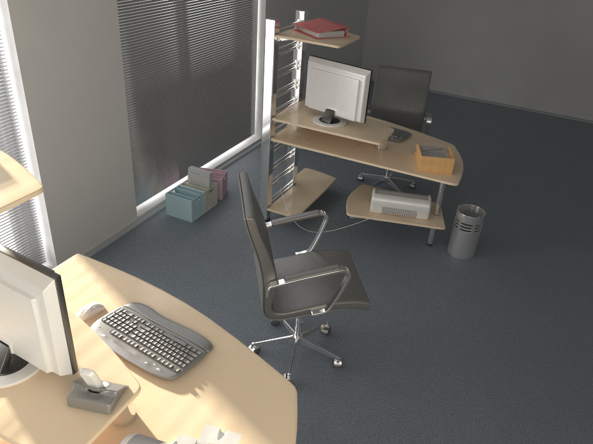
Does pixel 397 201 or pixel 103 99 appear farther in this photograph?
pixel 397 201

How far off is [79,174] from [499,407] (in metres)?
2.91

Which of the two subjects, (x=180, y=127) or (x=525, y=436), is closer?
(x=525, y=436)

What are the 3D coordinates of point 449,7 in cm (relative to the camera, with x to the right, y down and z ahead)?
(206, -289, 741)

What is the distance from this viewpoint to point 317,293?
2.84 meters

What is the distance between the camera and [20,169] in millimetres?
1759

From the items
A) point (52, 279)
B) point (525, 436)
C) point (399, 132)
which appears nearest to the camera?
point (52, 279)

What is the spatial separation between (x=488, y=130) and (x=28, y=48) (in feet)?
17.4

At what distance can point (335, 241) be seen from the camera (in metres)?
4.29

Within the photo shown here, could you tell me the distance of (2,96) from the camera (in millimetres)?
3050

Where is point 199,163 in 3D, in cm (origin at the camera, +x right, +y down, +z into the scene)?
(-88, -53, 506)

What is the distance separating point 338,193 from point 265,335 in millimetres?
2006

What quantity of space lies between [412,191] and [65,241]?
9.92 ft

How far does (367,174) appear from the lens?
5.19 m

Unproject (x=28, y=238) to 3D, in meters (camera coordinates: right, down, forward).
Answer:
(-1.68, 0.10, 3.48)

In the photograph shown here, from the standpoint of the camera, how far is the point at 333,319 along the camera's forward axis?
3490 millimetres

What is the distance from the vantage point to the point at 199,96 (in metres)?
4.76

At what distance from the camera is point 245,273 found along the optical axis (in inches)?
152

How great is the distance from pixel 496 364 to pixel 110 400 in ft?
7.70

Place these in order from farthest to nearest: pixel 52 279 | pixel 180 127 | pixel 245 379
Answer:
pixel 180 127 > pixel 245 379 > pixel 52 279

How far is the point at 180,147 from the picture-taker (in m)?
4.72

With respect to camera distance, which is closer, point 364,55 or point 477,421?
point 477,421

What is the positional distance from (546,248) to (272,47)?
2.66 m
